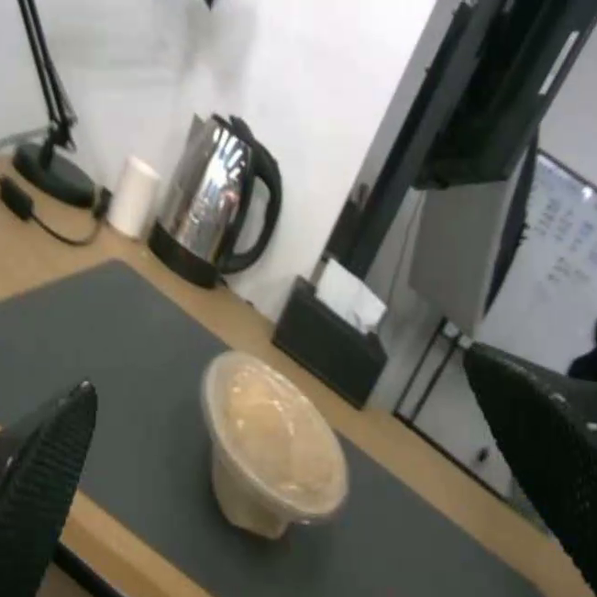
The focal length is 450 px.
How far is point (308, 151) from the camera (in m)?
0.87
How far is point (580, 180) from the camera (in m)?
2.39
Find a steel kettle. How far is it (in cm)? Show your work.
Location: (202, 218)
Endpoints: (171, 183), (275, 223)
Apparent span = sqrt((275 - 171)**2 + (223 - 183)**2) = 111 px
True span ~ 20.0 cm
Depth = focal length * true span / apparent span = 450 * 20.0 / 111 = 81.1 cm
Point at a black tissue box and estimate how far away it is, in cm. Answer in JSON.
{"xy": [348, 359], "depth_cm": 80.9}
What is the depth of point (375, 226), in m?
0.98
